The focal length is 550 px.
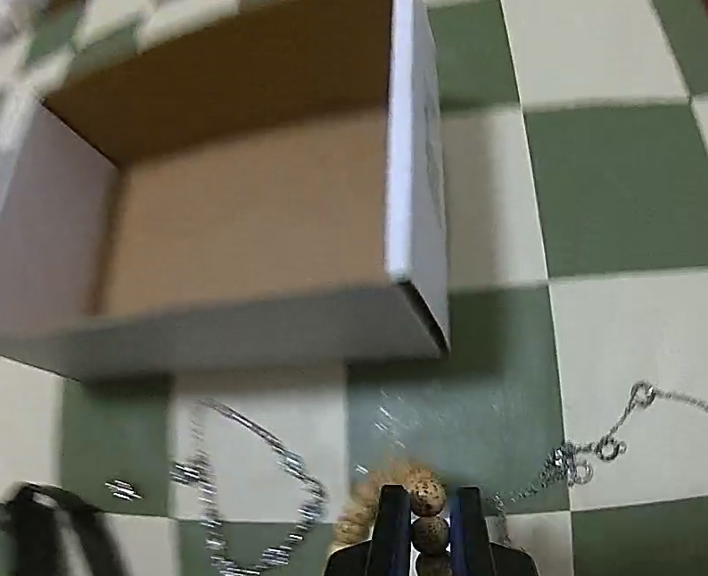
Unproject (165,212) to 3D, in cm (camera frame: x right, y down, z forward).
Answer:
(-9.1, -3.8, 25.3)

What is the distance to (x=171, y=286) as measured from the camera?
0.24 meters

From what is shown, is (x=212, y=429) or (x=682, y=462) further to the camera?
(x=212, y=429)

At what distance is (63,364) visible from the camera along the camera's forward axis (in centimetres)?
20.8

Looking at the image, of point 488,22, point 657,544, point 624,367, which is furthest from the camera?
point 488,22

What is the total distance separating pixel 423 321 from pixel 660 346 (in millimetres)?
85

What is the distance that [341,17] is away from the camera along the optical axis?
7.56 inches

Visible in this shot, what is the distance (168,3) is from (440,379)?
1.042 ft

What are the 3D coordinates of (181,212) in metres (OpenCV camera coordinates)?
(-0.081, -0.036, 0.250)

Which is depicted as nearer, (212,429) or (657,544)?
(657,544)

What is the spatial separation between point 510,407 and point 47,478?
0.714ft

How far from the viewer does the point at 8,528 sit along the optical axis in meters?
0.19

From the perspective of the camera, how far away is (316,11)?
0.623ft

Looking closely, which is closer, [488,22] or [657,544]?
[657,544]

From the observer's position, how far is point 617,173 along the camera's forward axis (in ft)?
0.64

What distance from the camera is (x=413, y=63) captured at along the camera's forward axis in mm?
154

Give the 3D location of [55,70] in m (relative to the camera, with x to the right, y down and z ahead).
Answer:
(-0.231, -0.171, 0.354)

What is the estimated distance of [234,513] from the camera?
193 millimetres

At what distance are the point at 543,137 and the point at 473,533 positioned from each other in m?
0.17

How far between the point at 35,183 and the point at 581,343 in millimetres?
240

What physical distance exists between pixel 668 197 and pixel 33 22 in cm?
68.1

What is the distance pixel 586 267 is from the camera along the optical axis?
0.18 metres

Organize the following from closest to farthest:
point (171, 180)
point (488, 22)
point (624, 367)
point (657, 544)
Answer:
1. point (657, 544)
2. point (624, 367)
3. point (488, 22)
4. point (171, 180)
